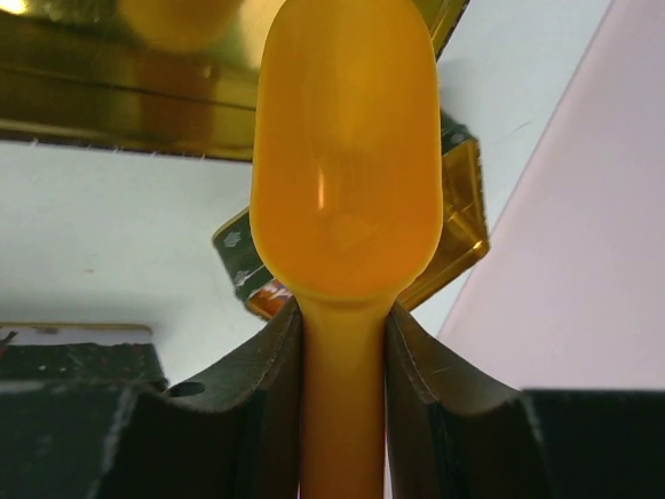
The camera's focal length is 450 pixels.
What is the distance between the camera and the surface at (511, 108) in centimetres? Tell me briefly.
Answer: About 34.3 cm from the camera.
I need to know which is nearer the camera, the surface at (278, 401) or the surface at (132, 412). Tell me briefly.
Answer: The surface at (132, 412), by the look of it.
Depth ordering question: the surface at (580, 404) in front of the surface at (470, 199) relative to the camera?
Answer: Yes.
